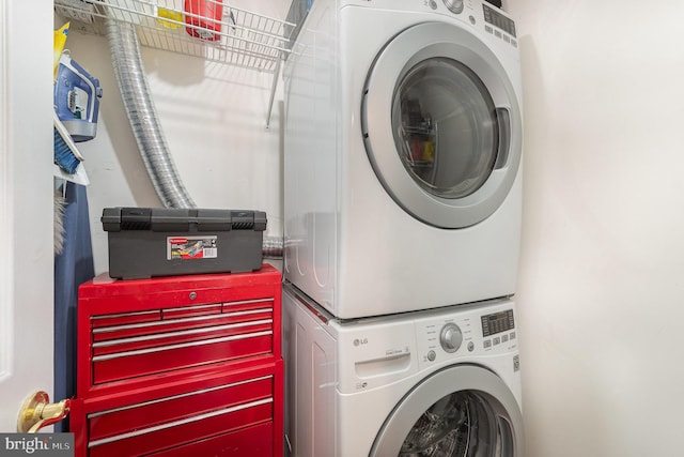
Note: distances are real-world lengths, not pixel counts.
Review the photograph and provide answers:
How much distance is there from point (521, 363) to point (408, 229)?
84cm

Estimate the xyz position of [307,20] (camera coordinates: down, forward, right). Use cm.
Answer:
(-69, 95, -12)

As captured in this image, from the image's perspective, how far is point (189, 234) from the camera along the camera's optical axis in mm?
894

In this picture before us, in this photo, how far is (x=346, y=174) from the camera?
2.27 ft

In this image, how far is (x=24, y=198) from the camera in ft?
1.49

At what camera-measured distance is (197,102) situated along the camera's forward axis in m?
1.27

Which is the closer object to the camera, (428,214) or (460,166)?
(428,214)

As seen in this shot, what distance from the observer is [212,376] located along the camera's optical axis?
2.77 ft

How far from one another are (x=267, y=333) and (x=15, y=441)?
590 millimetres

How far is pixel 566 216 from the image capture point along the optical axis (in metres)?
0.97

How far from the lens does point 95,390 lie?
2.43 feet

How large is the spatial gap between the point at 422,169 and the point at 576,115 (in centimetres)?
58

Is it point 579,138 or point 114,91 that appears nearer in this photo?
point 579,138

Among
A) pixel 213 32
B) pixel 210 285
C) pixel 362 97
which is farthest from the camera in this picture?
pixel 213 32

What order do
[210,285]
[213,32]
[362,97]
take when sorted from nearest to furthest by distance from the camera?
[362,97] < [210,285] < [213,32]

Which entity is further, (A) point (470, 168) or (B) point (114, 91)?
(B) point (114, 91)

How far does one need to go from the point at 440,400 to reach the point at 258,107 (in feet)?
4.61

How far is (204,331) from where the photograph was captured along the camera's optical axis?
859 mm

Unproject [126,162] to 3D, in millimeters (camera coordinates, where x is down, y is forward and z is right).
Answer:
(-272, 1174, -885)

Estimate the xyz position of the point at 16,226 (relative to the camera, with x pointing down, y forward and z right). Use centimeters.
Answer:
(0, 44, -50)

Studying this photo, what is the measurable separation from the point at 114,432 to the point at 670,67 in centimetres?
175

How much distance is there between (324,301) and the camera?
0.80 meters

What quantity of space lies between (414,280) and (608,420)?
762mm
